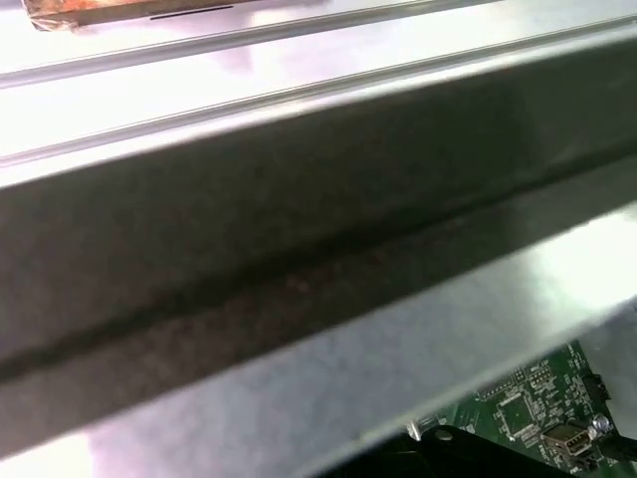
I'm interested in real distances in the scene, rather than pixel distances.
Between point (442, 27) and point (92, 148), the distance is 21.5 centimeters.
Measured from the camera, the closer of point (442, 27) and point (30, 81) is point (30, 81).
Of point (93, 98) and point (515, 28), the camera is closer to point (93, 98).
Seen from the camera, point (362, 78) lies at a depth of 22.4 centimeters.
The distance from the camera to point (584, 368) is 20.0 centimeters.
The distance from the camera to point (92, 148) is 18.3 centimeters.
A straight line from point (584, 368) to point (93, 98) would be 27.9 centimeters long.
